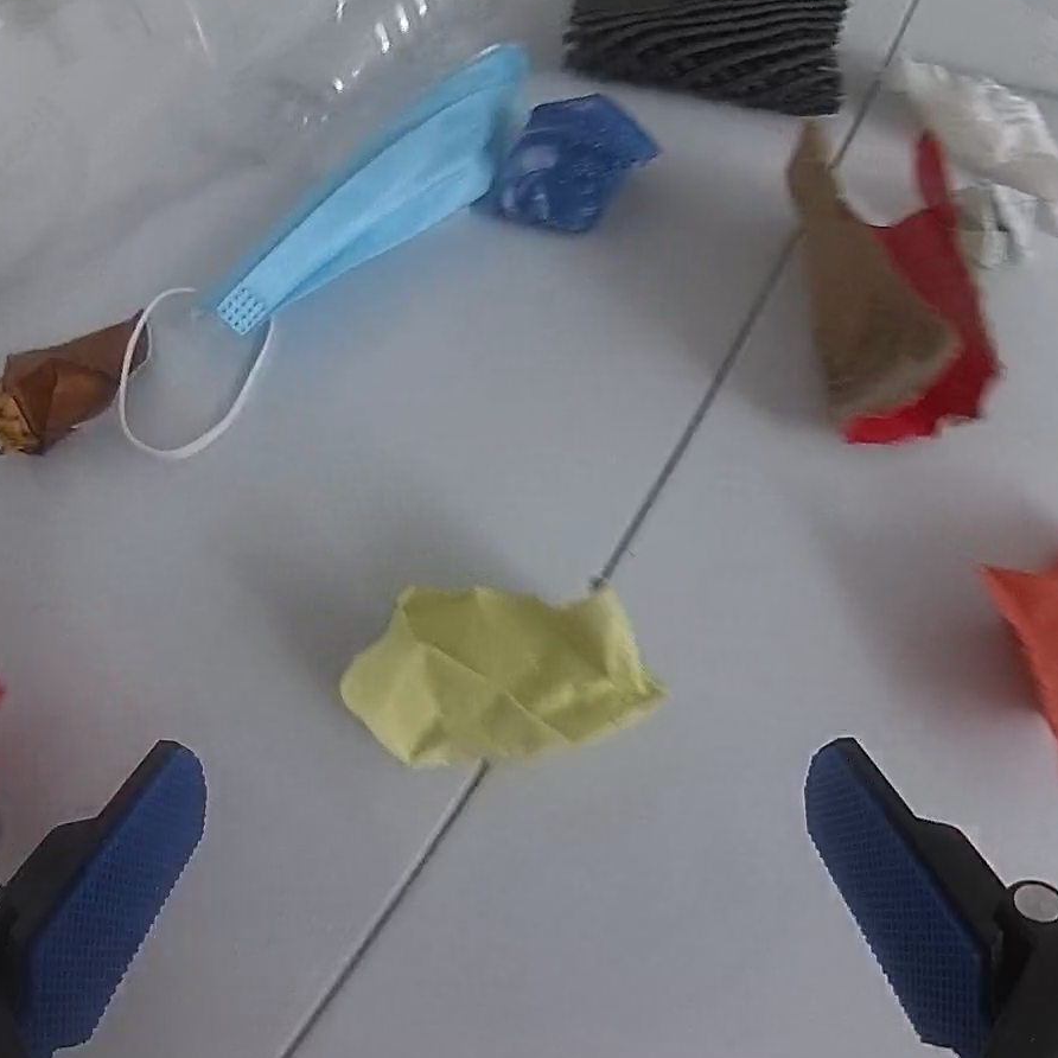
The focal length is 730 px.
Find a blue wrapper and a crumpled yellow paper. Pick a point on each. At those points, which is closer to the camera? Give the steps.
Blue wrapper: at (566, 158), depth ≈ 20.1 cm
Crumpled yellow paper: at (505, 675), depth ≈ 14.9 cm
Compare the depths: 14.9 < 20.1
Closer to the camera: crumpled yellow paper
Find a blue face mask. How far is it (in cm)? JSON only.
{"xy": [376, 199], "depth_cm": 19.3}
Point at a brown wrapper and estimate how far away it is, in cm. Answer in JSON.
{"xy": [55, 386], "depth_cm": 19.3}
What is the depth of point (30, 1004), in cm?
5.4
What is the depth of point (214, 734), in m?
0.165
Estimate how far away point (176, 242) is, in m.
0.237
